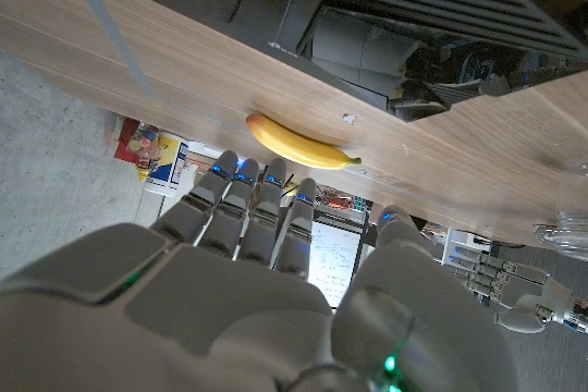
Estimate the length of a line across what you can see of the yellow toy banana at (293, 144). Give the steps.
Real size ≈ 16.7 cm
Edges: (247, 124), (344, 167)
Apparent size = sqrt((344 - 247)^2 + (167 - 124)^2) = 106 px
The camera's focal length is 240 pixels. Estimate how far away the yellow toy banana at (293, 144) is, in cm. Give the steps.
Distance = focal length * real size / apparent size = 240 * 16.7 / 106 = 37.8 cm
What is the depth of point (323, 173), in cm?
63.9
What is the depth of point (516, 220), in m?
0.56
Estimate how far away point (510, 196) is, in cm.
41.7
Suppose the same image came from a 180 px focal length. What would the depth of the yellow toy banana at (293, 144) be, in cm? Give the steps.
Distance = focal length * real size / apparent size = 180 * 16.7 / 106 = 28.4 cm
